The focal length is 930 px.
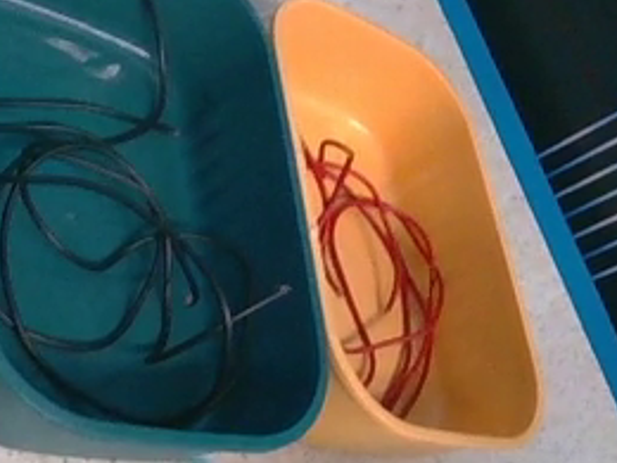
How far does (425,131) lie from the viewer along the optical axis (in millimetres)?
583

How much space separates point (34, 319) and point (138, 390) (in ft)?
0.181

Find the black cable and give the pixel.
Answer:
(100, 262)

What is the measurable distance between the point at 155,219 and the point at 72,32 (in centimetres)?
10.7

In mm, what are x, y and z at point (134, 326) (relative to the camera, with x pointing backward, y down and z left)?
(-401, 42, 77)

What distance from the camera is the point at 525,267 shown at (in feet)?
2.264

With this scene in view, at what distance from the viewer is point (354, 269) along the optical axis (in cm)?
53.6

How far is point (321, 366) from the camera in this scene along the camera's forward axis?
14.99 inches

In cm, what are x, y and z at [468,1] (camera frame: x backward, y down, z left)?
(-84.5, -20.1, -13.7)

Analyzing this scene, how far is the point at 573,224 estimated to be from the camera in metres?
0.791

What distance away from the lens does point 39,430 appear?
29.6cm

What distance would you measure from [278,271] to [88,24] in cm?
16.0

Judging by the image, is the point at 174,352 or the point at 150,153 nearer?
the point at 174,352

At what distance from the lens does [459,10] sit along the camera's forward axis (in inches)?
32.75

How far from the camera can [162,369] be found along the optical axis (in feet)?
1.319

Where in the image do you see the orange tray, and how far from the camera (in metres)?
(480,397), 0.513 metres

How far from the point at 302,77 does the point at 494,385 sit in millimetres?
207

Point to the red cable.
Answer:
(383,267)
